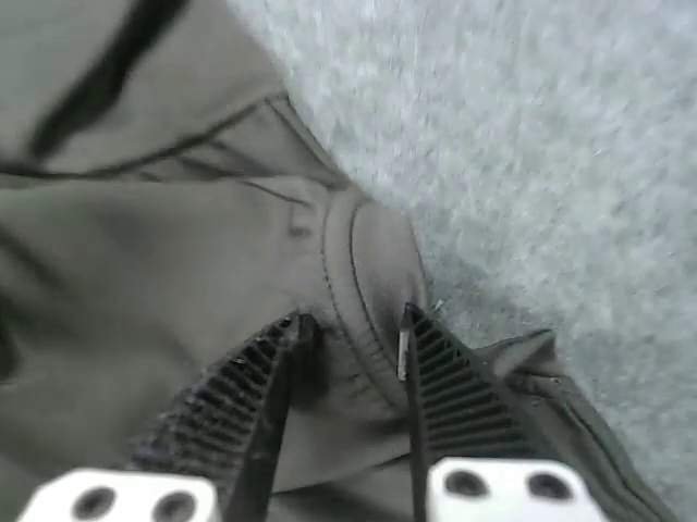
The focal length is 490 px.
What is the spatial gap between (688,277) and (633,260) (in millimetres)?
17

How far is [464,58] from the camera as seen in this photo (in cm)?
16.2

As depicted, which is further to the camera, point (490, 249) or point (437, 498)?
point (490, 249)

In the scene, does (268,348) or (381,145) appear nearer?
(268,348)

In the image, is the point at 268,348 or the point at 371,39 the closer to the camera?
the point at 268,348

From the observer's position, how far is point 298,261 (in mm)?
150

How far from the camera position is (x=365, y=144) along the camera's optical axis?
0.17 metres

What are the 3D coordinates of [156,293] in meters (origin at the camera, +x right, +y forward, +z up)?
(-0.058, 0.156, -0.012)

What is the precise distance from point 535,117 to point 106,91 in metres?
0.14

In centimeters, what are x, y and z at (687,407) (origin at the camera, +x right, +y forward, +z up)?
(10.5, 15.0, -4.6)

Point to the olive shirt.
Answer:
(370, 283)

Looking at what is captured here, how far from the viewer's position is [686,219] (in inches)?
5.96

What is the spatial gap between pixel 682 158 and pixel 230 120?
14.1cm

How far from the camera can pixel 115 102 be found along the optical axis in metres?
0.17

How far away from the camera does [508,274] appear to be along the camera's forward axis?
158 millimetres

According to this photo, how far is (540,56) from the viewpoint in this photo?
6.24 inches

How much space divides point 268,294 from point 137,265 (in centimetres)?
4.3

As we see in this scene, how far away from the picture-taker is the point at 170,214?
157 millimetres
